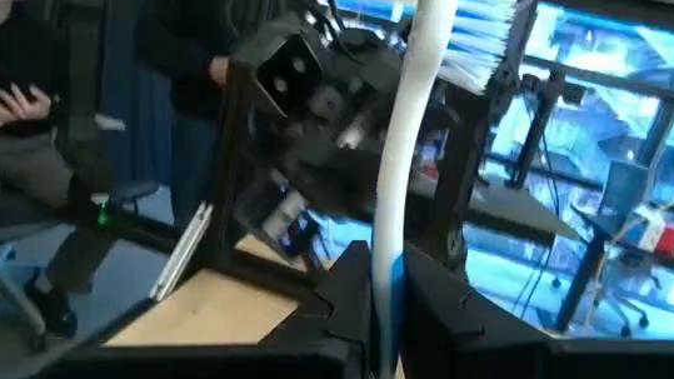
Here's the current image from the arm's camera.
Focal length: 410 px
Where along the depth axis is the surface at <638, 297>, counting from the camera?
a: 1.07 meters b: 1.80 meters c: 3.05 meters d: 0.63 meters
Answer: c
what is distance of the surface at <603, 248> to the camera
a: 1.08 meters b: 0.53 meters c: 2.21 meters
Answer: c
need distance the surface at <672, 65> to the surface at <540, 54>
a: 0.32 meters b: 0.97 meters c: 1.71 meters d: 0.55 meters
Answer: b
How far away does the surface at <625, 136> sit from the point where this was shot?
a: 1.50 meters b: 3.20 meters c: 0.70 meters
Answer: b
What distance separates the surface at <672, 65> from the camera?
a: 4.42 meters b: 3.00 meters c: 2.03 meters d: 6.51 meters
Answer: b
Between the surface at <286, 63> and the surface at <540, 54>, what's closest to the camera?
a: the surface at <286, 63> b: the surface at <540, 54>
Answer: a
Quick one: depth of the surface at <629, 105>?
a: 6.41 meters b: 1.53 meters c: 3.13 meters d: 13.12 meters
Answer: c
How far is the surface at <638, 297> from the surface at <625, 136>?
a: 0.65 meters b: 1.27 meters
Answer: b
